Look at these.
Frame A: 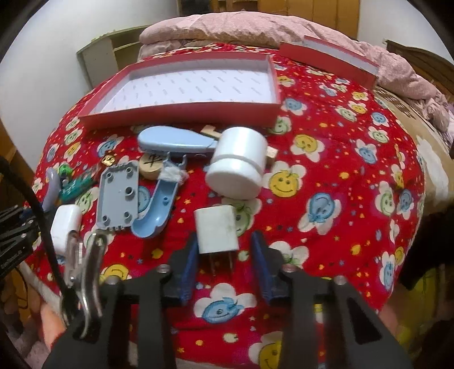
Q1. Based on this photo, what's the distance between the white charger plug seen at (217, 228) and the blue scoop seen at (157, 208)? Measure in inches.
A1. They're about 2.1 inches apart.

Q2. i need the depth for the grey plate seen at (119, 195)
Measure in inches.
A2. It's 5.5 inches away.

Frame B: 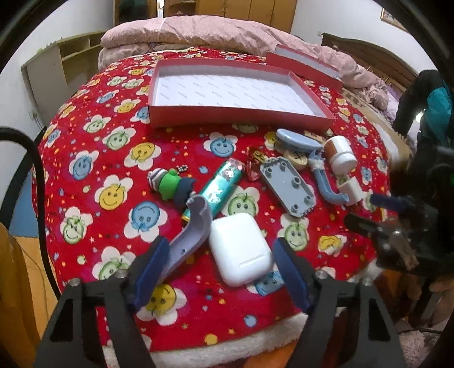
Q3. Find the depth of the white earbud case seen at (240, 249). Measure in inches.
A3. Approximately 4.8 inches.

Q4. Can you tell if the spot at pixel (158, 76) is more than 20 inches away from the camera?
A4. No.

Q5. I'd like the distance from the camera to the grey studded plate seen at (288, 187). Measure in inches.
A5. Around 6.8 inches.

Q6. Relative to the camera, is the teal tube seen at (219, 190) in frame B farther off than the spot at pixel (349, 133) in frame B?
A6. No.

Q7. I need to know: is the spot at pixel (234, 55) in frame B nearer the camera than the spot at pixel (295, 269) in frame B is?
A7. No.

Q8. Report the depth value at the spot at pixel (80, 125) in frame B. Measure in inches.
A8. The depth is 6.9 inches.

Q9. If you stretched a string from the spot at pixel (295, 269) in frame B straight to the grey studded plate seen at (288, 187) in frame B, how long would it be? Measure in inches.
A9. My estimate is 4.3 inches.

